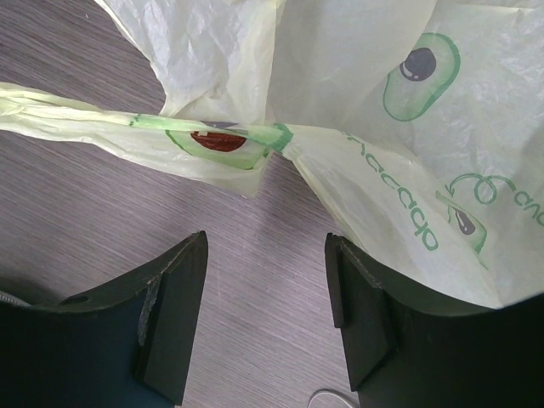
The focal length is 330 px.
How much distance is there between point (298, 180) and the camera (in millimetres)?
237

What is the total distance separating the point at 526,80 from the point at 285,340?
241 mm

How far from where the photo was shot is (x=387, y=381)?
0.079 metres

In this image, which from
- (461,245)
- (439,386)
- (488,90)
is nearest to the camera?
(439,386)

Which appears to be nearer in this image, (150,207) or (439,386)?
(439,386)

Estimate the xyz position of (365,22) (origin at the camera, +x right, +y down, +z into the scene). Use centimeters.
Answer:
(6.0, -11.9, 21.7)

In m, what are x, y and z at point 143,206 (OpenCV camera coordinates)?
(-0.100, 0.003, 0.255)

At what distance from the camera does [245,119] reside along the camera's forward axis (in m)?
0.146

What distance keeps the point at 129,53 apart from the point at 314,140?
17.4cm

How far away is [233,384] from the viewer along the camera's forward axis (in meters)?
0.265

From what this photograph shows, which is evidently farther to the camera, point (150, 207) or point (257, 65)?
point (150, 207)

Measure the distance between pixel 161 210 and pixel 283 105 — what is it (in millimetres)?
119

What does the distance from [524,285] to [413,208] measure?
129 mm

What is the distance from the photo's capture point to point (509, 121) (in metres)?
0.212

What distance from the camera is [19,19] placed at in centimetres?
24.7

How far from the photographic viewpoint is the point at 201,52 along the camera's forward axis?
0.126 m

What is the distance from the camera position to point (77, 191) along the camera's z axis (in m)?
0.260

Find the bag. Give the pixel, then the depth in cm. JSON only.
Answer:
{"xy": [382, 102], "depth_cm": 22.2}
